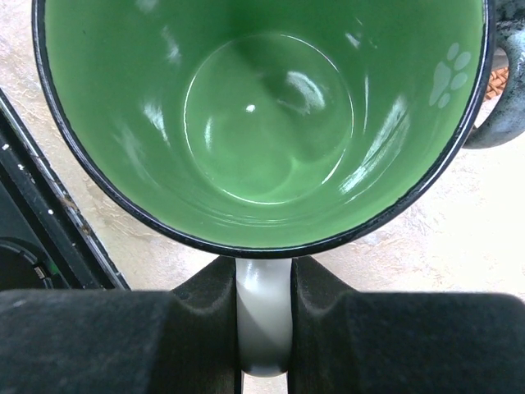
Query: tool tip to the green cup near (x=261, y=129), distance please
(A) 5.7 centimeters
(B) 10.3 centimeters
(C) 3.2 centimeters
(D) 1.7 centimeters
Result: A
